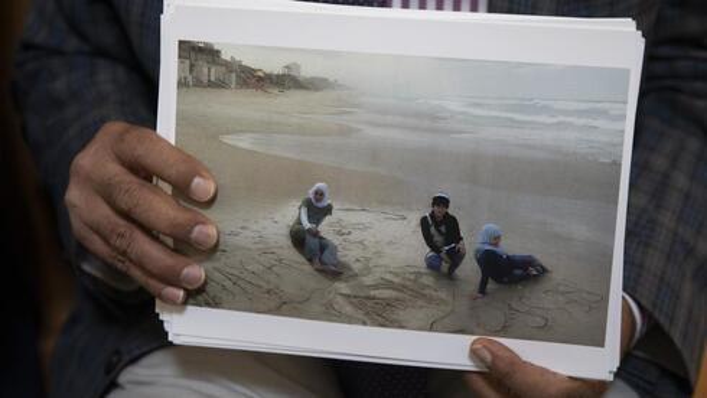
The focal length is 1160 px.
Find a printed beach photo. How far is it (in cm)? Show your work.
Location: (409, 188)
Edge pixels: (179, 144), (612, 218)
Size in pixels = sqrt((612 - 179)^2 + (218 - 144)^2) = 439 px
Physical size: about 26.5 cm
Depth = focal length * physical size / size in pixels = 1160 * 26.5 / 439 = 70.0 cm
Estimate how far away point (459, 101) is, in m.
0.68
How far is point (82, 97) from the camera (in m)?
0.85
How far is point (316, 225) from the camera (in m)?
0.71
